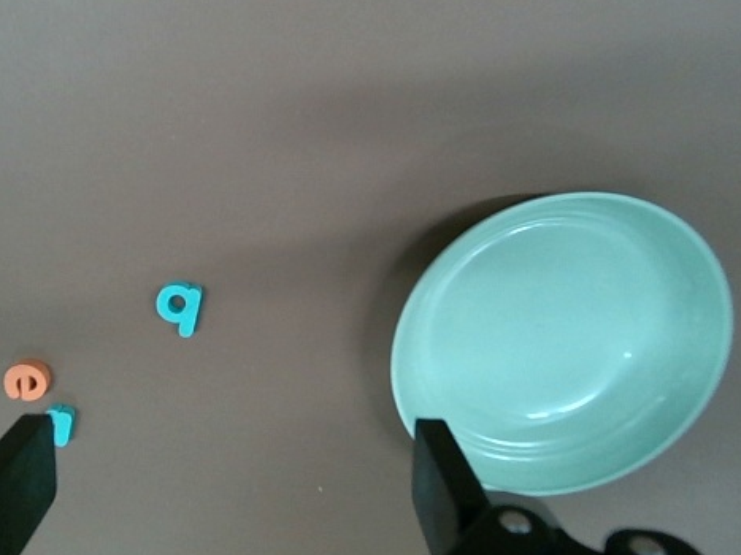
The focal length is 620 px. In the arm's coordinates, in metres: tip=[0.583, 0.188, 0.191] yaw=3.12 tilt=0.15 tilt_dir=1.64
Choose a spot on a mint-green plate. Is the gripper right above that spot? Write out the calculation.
Mint-green plate: pixel (564, 333)
Going straight down, the gripper lands at: (252, 223)
Gap right in the image: about 0.189 m
Gap up in the image: about -0.073 m
Image right, in the arm's axes = (cos(yaw), sin(yaw)) = (cos(3.12), sin(3.12)) = (-1.000, 0.022)
Image up, in the arm's axes = (-sin(yaw), cos(yaw)) = (-0.022, -1.000)
Move = gap right * image right + gap up * image up = 0.189 * (-1.000, 0.022) + (-0.073) * (-0.022, -1.000) = (-0.187, 0.077) m
New position = tip + move = (0.583, 0.188) + (-0.187, 0.077) = (0.396, 0.265) m
Length of the move = sqrt((-0.187)^2 + 0.077^2) = 0.202 m
Lined up (within 0.02 m)? 0.202 >= 0.02, so no
